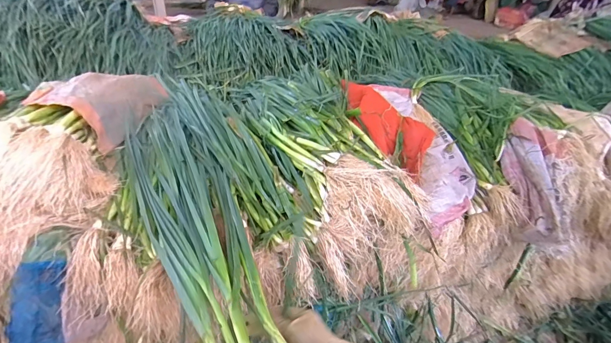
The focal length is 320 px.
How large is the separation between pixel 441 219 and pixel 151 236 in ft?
1.812

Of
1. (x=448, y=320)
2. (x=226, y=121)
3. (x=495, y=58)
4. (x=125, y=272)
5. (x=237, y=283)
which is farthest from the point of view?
(x=495, y=58)

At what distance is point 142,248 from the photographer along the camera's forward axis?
593 mm

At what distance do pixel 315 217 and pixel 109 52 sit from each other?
48.17 inches

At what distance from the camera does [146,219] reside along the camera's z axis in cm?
60.2

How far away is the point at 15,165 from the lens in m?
0.579

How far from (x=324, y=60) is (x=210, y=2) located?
124.7cm

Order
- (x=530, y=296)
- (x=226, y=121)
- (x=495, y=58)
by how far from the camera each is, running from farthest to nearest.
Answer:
1. (x=495, y=58)
2. (x=530, y=296)
3. (x=226, y=121)

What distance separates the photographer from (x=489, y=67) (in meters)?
1.825

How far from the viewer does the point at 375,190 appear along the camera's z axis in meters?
0.555

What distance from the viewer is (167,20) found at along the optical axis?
5.869ft

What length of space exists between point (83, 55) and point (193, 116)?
86.4 centimetres

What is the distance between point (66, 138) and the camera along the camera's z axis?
639 mm

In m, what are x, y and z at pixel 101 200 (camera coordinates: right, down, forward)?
(-0.419, 0.059, 0.661)

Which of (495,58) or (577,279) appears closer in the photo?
(577,279)

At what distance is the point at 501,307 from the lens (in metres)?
0.979

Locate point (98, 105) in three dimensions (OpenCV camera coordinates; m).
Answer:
(-0.504, -0.161, 0.783)

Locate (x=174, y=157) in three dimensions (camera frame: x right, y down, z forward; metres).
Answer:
(-0.291, -0.030, 0.715)

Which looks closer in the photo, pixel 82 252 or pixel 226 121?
pixel 82 252

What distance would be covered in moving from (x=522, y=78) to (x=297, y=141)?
1.859 m

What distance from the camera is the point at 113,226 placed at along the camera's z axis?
617 millimetres

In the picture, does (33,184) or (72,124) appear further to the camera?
(72,124)

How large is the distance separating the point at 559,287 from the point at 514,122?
0.559 metres
